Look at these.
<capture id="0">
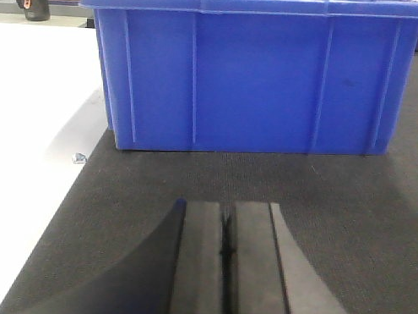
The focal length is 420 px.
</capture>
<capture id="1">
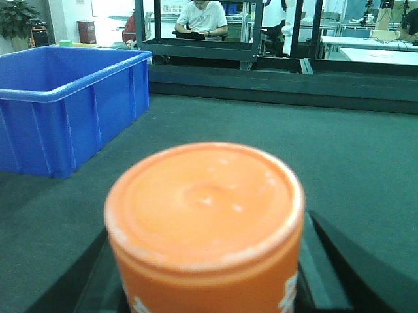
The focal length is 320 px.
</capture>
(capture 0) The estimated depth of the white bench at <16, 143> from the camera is 53.9 centimeters.
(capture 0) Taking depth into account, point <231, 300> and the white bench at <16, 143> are 52.7 centimeters apart.
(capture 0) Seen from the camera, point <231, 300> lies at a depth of 7.7 centimeters.
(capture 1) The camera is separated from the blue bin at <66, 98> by 57.6 centimeters.
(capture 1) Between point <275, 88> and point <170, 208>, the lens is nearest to point <170, 208>.
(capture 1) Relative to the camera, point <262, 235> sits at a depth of 7.1 centimeters.
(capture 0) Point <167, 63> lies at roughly 42.7 centimeters from the camera.
